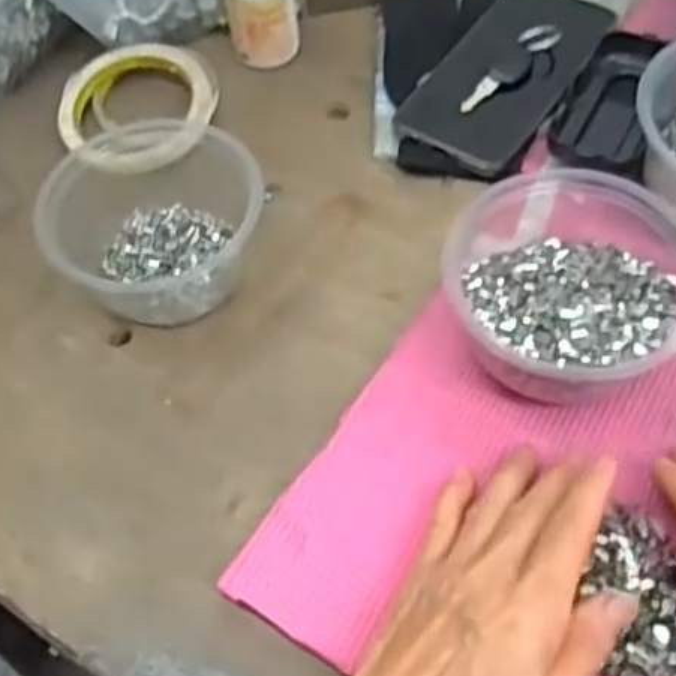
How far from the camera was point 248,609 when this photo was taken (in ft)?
1.258

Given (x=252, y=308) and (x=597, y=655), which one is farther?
(x=252, y=308)

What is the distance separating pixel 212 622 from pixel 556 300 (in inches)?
8.44

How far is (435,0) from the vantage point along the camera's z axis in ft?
1.971

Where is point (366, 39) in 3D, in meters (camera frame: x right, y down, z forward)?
(0.019, -0.200, 0.595)

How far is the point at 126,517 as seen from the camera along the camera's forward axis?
42.1 centimetres

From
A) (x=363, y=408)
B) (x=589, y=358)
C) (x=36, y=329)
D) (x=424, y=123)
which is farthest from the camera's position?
(x=424, y=123)

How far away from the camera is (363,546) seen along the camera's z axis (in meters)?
0.396

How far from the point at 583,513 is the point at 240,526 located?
0.158 meters

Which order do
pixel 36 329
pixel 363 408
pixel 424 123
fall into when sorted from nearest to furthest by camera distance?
pixel 363 408, pixel 36 329, pixel 424 123

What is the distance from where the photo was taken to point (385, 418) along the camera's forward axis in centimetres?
42.7

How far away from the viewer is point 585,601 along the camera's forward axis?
34.0cm

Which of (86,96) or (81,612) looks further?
(86,96)

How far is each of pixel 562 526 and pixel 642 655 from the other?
0.062 meters

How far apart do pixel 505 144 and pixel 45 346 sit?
286 millimetres

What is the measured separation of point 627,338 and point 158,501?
231 mm

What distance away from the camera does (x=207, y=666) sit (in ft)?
1.246

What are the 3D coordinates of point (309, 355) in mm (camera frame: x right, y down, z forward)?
(-15, 10, 472)

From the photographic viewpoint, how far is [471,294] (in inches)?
16.44

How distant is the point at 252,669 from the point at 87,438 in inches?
5.67

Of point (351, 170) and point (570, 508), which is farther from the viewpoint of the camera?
point (351, 170)

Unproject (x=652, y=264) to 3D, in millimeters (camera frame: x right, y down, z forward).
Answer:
(150, -35, 422)

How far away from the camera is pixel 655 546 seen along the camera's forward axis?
38.5 cm
